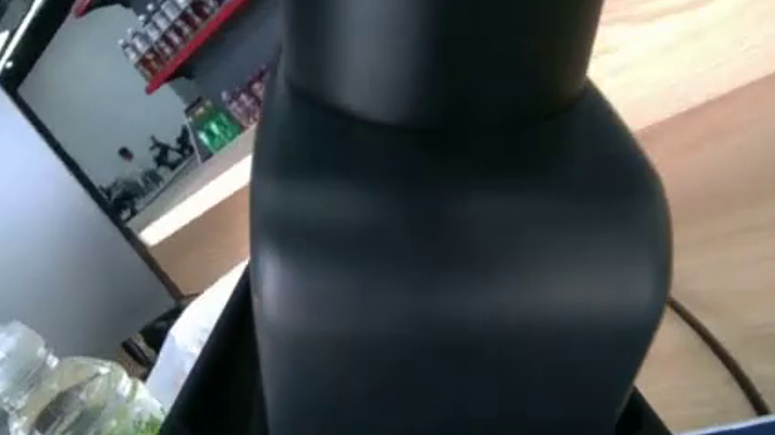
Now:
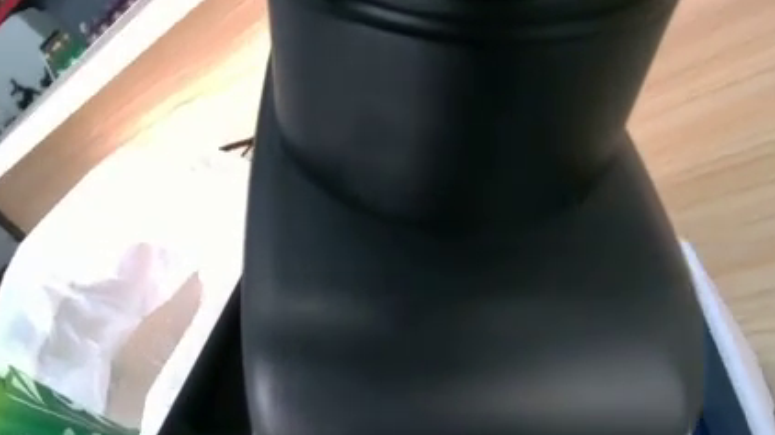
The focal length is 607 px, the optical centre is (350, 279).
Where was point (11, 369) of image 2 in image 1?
hidden
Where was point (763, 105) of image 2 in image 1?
out of view
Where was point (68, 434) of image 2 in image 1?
out of view
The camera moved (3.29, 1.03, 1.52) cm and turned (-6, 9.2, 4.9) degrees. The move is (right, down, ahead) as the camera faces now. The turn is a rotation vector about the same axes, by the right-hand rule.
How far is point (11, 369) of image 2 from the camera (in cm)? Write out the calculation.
In image 1: hidden, so can't triangulate
Depth: about 30.1 cm
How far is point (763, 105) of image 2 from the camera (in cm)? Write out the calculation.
In image 1: out of view, so can't triangulate
Depth: about 28.0 cm
